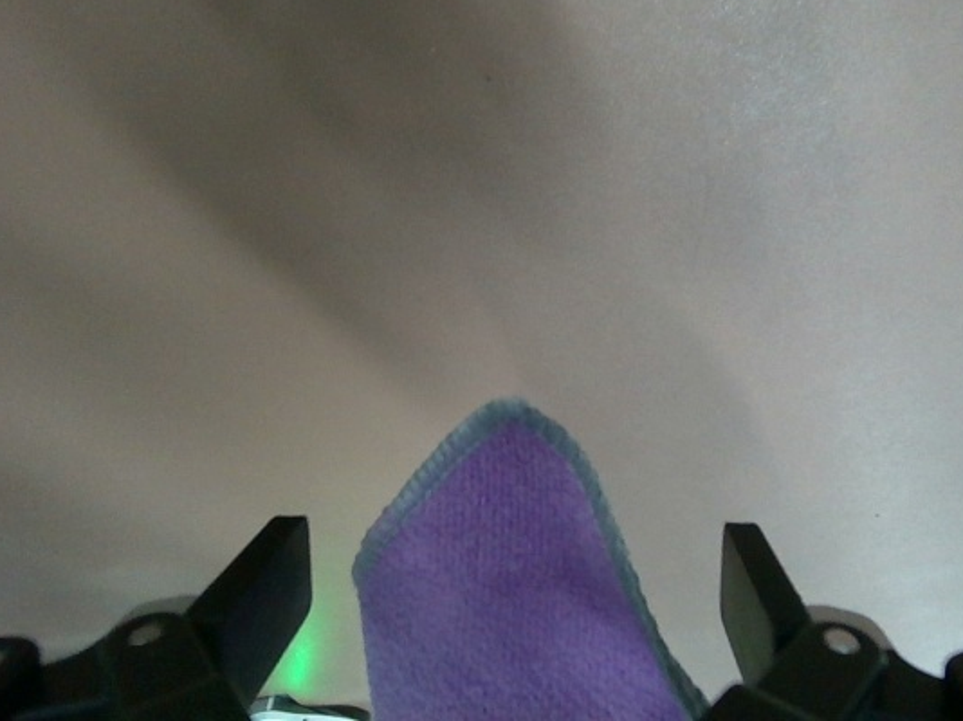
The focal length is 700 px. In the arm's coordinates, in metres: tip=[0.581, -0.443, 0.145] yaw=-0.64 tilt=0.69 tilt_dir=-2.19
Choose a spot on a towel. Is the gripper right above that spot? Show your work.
Towel: pixel (505, 608)
Going straight down, the gripper lands at: (518, 419)
Error right in the picture ≈ -0.001 m
Error up in the picture ≈ 0.007 m (measured parallel to the ground, though from here the point appears below the landing spot)
Picture right, in the arm's axes = (cos(yaw), sin(yaw)) = (cos(-0.64), sin(-0.64)) = (0.802, -0.597)
Picture up, in the arm's axes = (-sin(yaw), cos(yaw)) = (0.597, 0.802)
Move = error right * picture right + error up * picture up = -0.001 * (0.802, -0.597) + 0.007 * (0.597, 0.802) = (0.003, 0.006) m
Goal = tip + move = (0.581, -0.443) + (0.003, 0.006) = (0.584, -0.437) m
Distance to move = sqrt(0.003^2 + 0.006^2) = 0.007 m
Lined up (within 0.02 m)? 0.007 < 0.02, so yes
